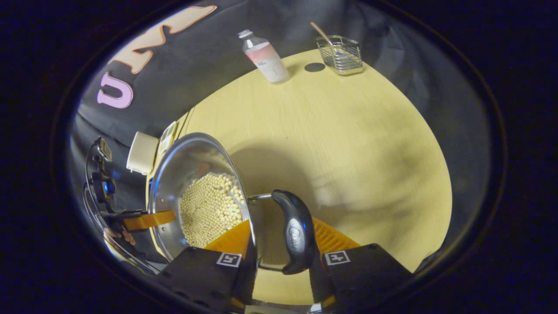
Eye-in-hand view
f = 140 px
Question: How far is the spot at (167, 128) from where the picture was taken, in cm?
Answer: Roughly 55.7 cm

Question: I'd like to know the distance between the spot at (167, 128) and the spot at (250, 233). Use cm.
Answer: Roughly 77.3 cm

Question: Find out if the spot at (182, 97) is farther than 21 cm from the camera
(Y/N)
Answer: Y

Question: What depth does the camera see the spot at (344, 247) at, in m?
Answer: Roughly 0.074 m

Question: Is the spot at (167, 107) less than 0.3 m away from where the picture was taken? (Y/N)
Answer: N

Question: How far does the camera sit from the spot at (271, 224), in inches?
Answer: Roughly 8.5 in

